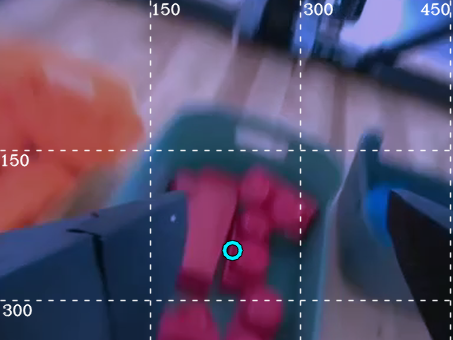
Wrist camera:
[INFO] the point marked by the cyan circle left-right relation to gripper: left
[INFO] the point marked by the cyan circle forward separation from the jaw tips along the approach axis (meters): 0.143
